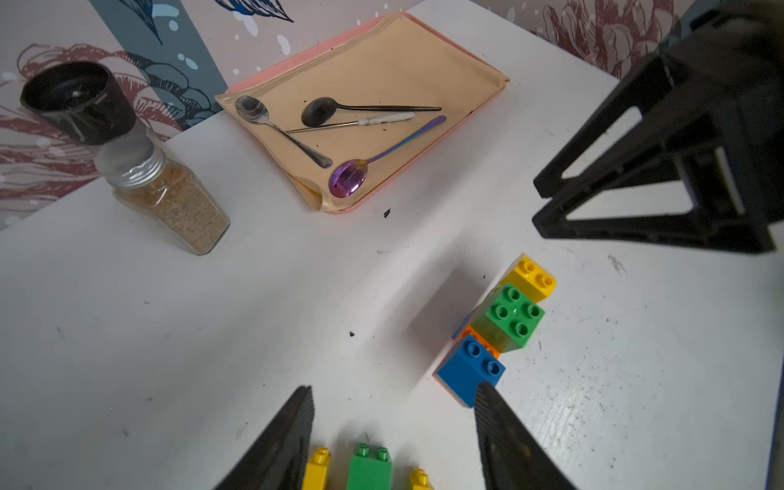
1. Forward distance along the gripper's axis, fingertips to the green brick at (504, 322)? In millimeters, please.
83
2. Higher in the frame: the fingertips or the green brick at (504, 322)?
the green brick at (504, 322)
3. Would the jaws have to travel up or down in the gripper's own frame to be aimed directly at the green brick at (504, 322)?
down
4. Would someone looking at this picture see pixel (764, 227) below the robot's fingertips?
no
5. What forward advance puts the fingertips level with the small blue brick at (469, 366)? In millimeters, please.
68
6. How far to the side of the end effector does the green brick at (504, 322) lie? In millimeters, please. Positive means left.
-79
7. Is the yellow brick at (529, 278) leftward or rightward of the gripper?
right
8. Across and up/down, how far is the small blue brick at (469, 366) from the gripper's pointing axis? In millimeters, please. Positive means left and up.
-54, -68
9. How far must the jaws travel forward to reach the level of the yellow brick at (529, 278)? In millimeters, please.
119
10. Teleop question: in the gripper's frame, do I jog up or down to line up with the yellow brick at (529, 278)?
down
